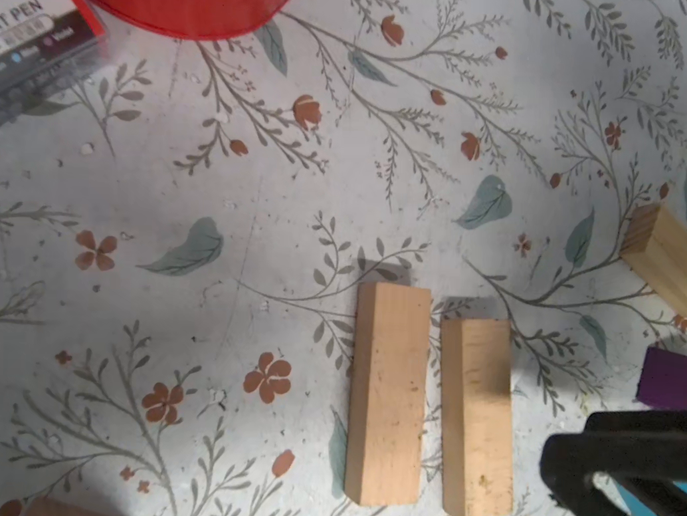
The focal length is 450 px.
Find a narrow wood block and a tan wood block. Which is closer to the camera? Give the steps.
Narrow wood block: pixel (391, 342), depth ≈ 16.3 cm
Tan wood block: pixel (661, 251), depth ≈ 22.7 cm
Compare the depths: 16.3 < 22.7
Closer to the camera: narrow wood block
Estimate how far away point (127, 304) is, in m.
0.14
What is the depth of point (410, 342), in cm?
16.7
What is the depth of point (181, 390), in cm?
14.9
